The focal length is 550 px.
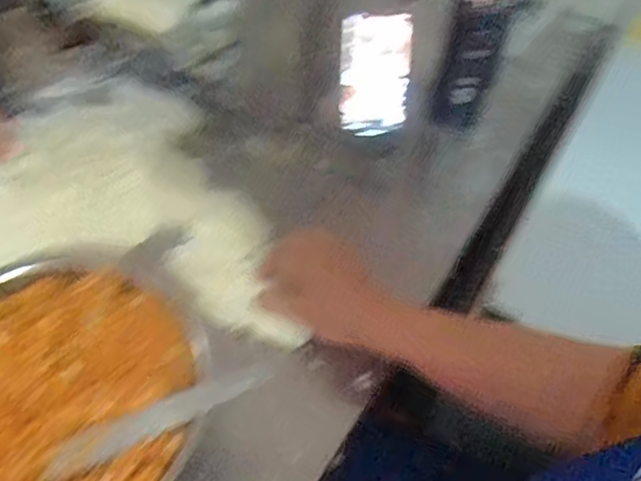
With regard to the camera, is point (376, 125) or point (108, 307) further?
point (376, 125)

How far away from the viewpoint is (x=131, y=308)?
1.418 feet

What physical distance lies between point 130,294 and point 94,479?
0.141m

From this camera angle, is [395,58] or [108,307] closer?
[108,307]

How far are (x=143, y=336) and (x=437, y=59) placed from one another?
1.865 ft

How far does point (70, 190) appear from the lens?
628 mm

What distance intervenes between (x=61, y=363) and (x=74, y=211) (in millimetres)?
265

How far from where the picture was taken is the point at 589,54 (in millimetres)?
783

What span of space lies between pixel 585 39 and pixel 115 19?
63.5 cm

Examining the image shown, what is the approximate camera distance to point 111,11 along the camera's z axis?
0.676 metres

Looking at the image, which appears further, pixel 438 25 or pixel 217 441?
pixel 438 25

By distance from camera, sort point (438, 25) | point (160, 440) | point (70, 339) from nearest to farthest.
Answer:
point (160, 440)
point (70, 339)
point (438, 25)

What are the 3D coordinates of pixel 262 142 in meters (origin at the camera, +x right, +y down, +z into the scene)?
(-0.073, -0.124, 0.696)

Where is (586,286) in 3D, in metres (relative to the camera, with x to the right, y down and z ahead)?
(0.343, 0.060, 0.707)

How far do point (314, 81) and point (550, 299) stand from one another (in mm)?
420

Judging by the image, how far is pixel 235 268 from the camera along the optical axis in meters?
0.564

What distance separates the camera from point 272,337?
51.3 cm

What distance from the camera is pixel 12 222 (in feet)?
1.984

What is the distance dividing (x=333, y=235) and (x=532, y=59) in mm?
458

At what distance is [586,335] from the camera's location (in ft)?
2.423

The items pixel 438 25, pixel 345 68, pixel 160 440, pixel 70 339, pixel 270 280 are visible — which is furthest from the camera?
pixel 438 25

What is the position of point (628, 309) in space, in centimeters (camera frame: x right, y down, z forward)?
(39.3, 8.8, 70.1)

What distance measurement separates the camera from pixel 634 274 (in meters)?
0.674
